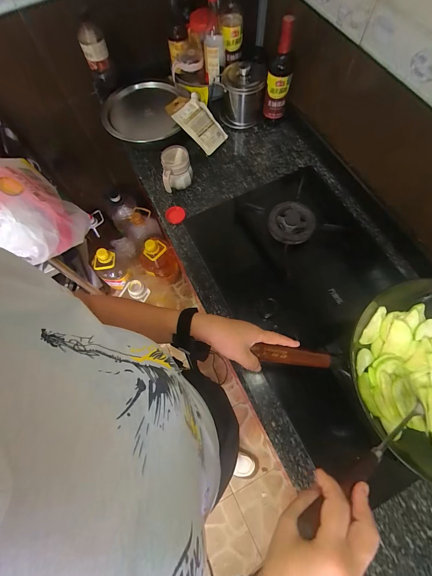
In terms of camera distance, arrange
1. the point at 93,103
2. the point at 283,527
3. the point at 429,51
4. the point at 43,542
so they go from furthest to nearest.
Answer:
the point at 93,103 → the point at 429,51 → the point at 283,527 → the point at 43,542

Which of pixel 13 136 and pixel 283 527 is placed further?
pixel 13 136

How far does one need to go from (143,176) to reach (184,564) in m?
0.92

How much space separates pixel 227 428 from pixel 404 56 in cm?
81.1

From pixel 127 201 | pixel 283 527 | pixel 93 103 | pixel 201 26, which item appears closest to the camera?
pixel 283 527

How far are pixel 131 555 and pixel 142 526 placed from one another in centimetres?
1.4

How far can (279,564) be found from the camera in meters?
0.24

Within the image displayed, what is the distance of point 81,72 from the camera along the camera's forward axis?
33.54 inches

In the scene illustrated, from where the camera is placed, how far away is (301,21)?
632 millimetres

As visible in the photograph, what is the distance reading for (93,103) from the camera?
96.1 centimetres

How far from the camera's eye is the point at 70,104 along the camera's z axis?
992 mm

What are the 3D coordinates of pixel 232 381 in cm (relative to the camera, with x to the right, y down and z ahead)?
(7.9, 46.4, 129.8)

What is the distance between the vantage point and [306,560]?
0.23 meters

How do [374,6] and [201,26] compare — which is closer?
[374,6]

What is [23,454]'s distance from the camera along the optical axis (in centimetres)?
14.7

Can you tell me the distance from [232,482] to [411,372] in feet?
3.30

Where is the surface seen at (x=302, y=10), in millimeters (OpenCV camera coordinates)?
(203, -649, 611)

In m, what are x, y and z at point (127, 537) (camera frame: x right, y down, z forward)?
(-0.056, 0.159, 0.166)

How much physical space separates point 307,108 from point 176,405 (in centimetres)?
95.2

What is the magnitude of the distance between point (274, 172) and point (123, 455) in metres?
0.86

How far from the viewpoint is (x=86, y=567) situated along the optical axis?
146mm

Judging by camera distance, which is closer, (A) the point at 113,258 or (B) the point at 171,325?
(B) the point at 171,325

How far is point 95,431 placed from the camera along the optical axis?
7.28 inches
